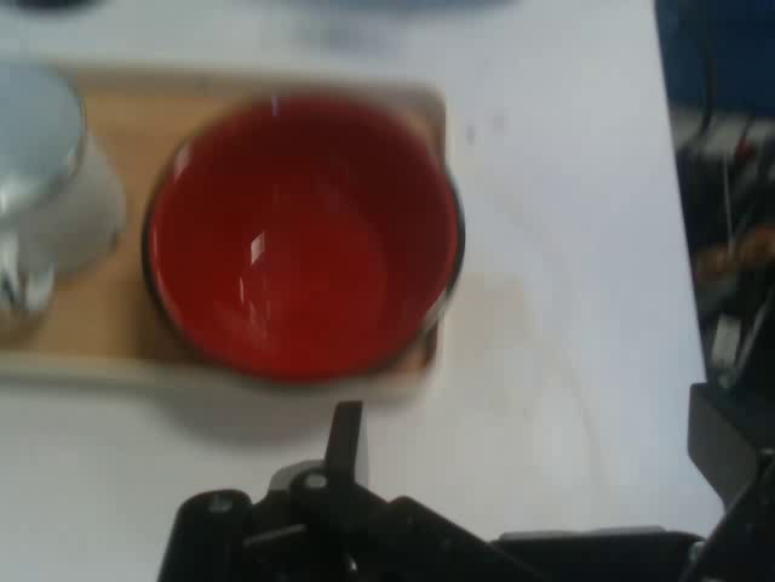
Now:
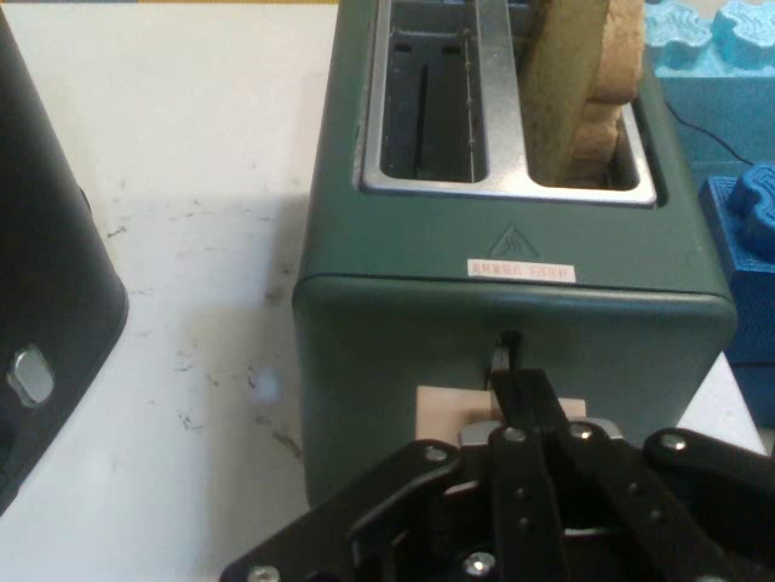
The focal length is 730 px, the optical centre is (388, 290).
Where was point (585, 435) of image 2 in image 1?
on the gripper
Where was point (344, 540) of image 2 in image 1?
on the gripper
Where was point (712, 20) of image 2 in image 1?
out of view
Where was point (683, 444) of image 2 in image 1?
out of view
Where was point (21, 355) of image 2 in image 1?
out of view
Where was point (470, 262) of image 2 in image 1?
out of view
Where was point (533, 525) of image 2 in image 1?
on the gripper
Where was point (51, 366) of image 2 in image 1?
out of view
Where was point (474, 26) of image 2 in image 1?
out of view
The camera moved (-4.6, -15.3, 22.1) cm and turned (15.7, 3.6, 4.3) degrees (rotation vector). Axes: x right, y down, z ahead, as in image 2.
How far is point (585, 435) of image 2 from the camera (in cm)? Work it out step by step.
In image 1: it moves with the camera, so can't triangulate
Depth by eye: about 14.0 cm
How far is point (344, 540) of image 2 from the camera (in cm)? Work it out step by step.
In image 1: it moves with the camera, so can't triangulate
Depth by eye: about 11.2 cm
